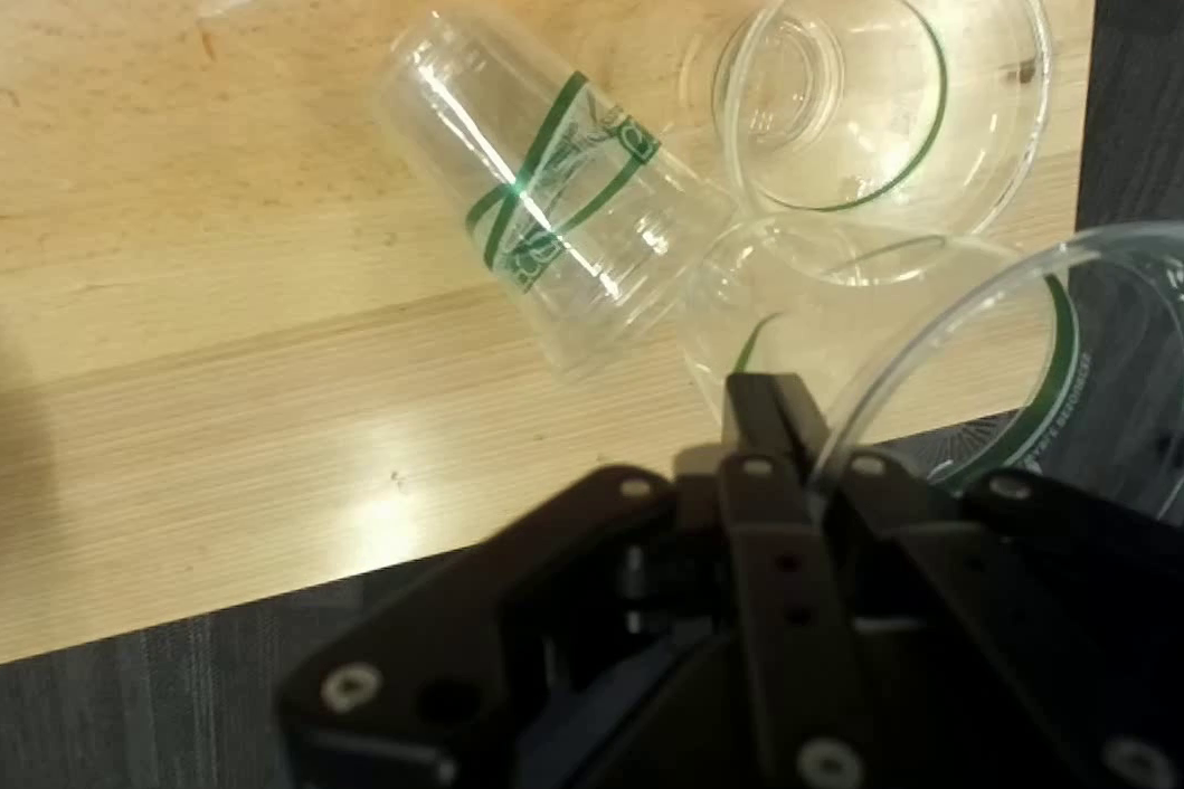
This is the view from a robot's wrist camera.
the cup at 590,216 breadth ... 7.9 centimetres
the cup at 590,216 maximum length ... 14.7 centimetres
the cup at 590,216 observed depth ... 34.0 centimetres
